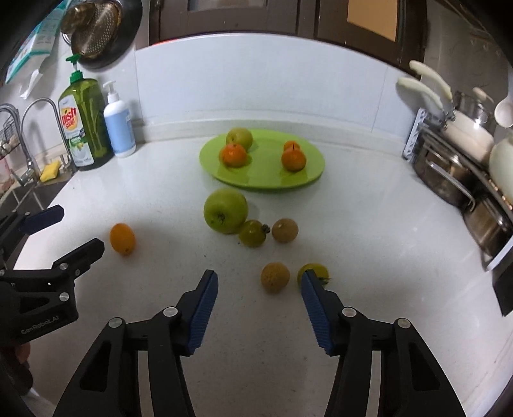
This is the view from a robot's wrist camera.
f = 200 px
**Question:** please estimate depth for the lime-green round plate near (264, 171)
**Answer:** 316 mm

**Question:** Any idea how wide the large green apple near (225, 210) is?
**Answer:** 47 mm

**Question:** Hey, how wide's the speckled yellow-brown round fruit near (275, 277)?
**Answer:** 27 mm

